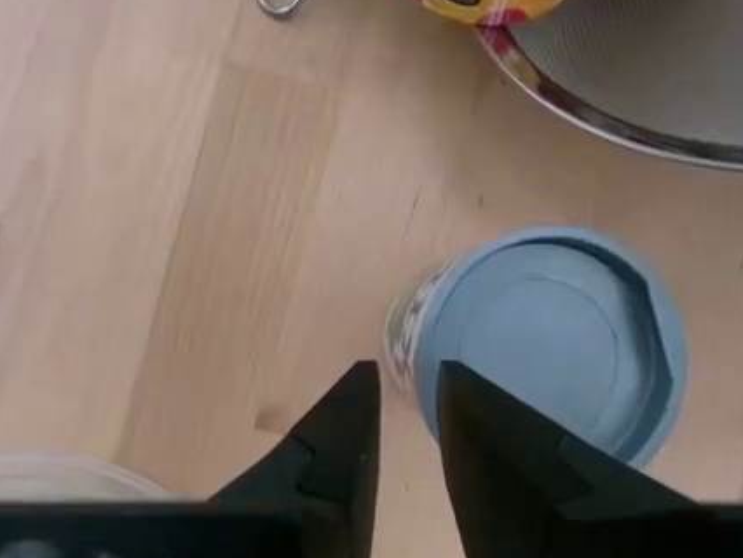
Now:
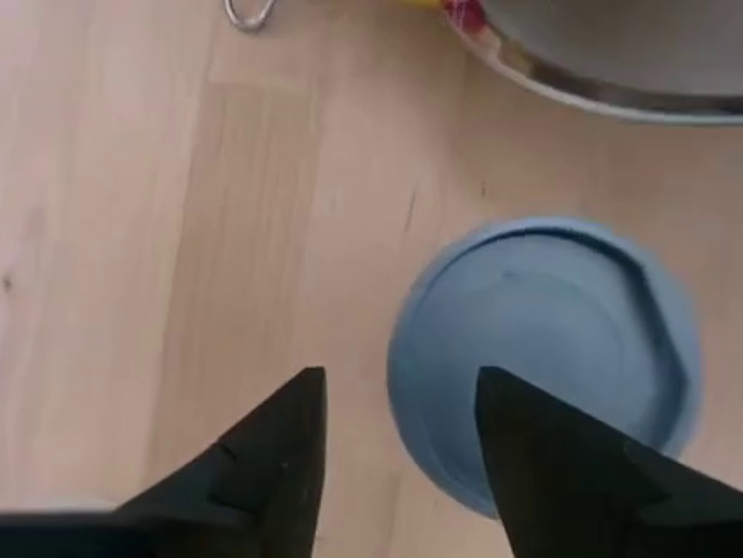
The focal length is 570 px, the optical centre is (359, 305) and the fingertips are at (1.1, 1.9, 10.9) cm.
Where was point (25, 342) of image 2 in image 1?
[6, 297]
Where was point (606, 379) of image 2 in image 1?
[600, 379]
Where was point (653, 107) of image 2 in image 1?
[638, 139]
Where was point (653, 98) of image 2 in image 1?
[637, 131]
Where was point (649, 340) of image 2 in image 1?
[640, 349]
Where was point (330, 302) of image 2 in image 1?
[327, 289]
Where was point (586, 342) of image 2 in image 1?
[587, 345]
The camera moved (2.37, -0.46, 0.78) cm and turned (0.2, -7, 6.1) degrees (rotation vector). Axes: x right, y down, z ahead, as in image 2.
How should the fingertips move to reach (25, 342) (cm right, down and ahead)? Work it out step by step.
Same point in image 1: (6, 297)
Lens distortion: small
Corrected for the turn = (6, 297) rotated by (-0.2, 7, -6.1) degrees = (97, 331)
Disparity in x = 97 - 25 = 72 px
Pixels from centre = 97 - 359 = -262 px
Depth = (focal length * move right - pixels from centre * move ahead) / disparity = (570 * 2.37 - (-262) * 0.78) / 72 = (1350.9 - (-204.36)) / 72 = 1555.26 / 72 = 21.6 cm
Right of the camera ~ -12.9 cm
Down from the camera ~ 1.4 cm
From the fingertips = (right, down, depth) - fingertips = (-12.9, 1.4, 21.6) - (1.1, 1.9, 10.9) = (-14.0, -0.5, 10.7) cm
Between the fingers? no
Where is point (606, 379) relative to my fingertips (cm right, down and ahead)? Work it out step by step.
Same point in image 1: (600, 379)
Lens distortion: small
Corrected for the turn = (600, 379) rotated by (-0.2, 7, -6.1) degrees = (694, 354)
Disparity in x = 694 - 606 = 88 px
Pixels from centre = 694 - 359 = 335 px
Depth = (focal length * move right - pixels from centre * move ahead) / disparity = (570 * 2.37 - 335 * 0.78) / 88 = (1350.9 - 261.3) / 88 = 1089.6 / 88 = 12.4 cm
Right of the camera = (x - centre x) * depth / focal length = (606 - 359) * 12.4 / 570 = 5.4 cm
Down from the camera = (y - centre y) * depth / focal length = (379 - 305) * 12.4 / 570 = 1.6 cm
From the fingertips = (right, down, depth) - fingertips = (5.4, 1.6, 12.4) - (1.1, 1.9, 10.9) = (4.3, -0.3, 1.5) cm
Between the fingers? maybe
